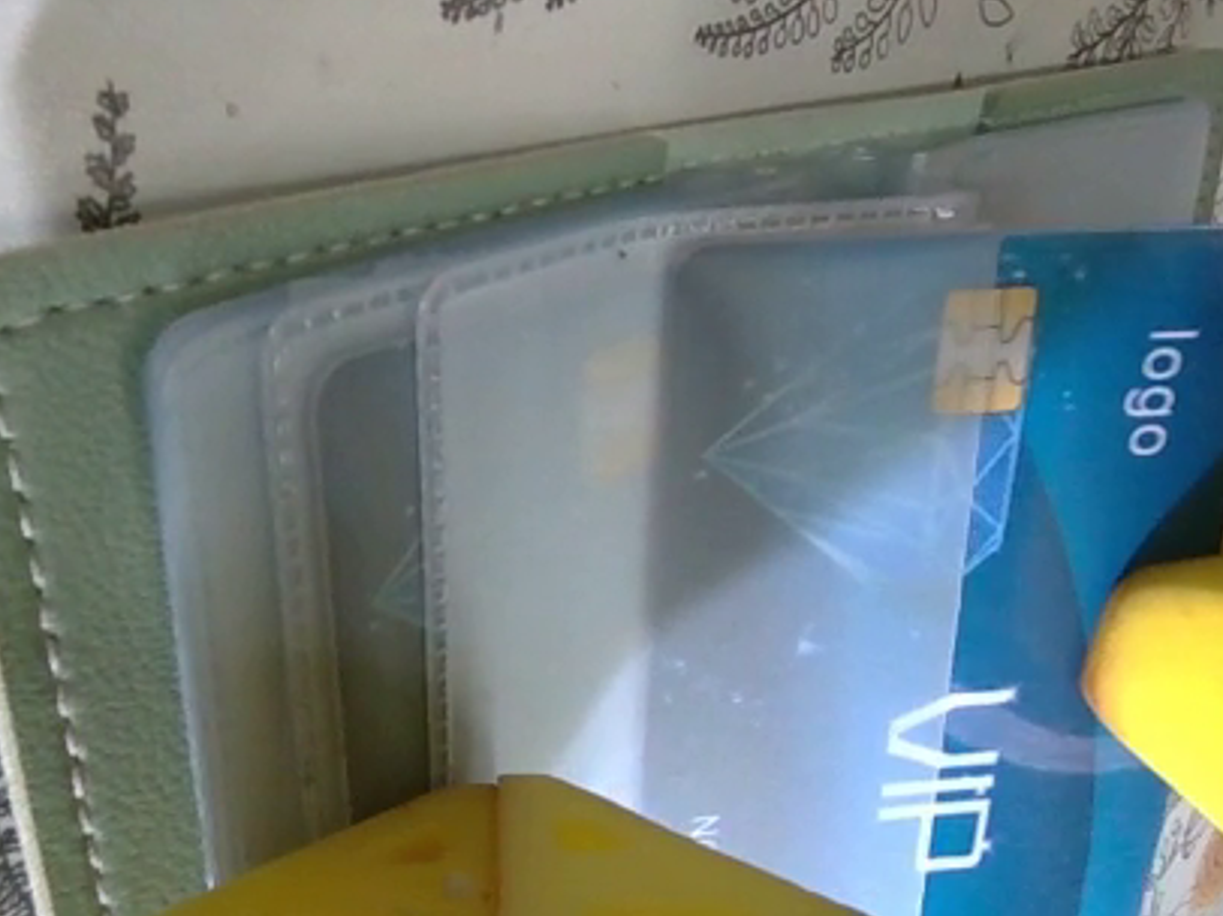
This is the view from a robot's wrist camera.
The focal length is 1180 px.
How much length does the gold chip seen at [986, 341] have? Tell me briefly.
0.4 inches, roughly.

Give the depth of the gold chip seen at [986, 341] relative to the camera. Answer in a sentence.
It's about 3.9 inches away.

